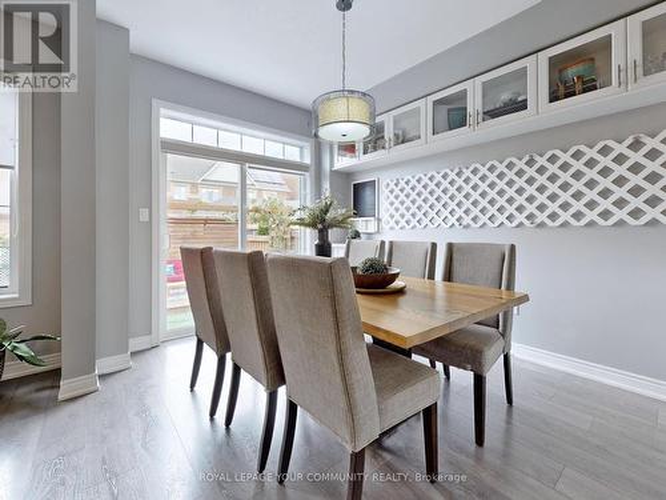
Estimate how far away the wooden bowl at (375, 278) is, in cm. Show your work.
Edges: (352, 273), (399, 274)
True size ≈ 25.8 cm
Size in the image = √((399 − 352)² + (274 − 273)²) = 47 px
Focal length ≈ 300 px
Distance from the camera = focal length × true size ÷ size in the image = 300 × 25.8 ÷ 47 = 164.7 cm
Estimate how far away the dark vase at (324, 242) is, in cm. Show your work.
Edges: (323, 228), (323, 257)
True size ≈ 20.0 cm
Size in the image = 257 − 228 = 29 px
Distance from the camera = focal length × true size ÷ size in the image = 300 × 20.0 ÷ 29 = 206.9 cm
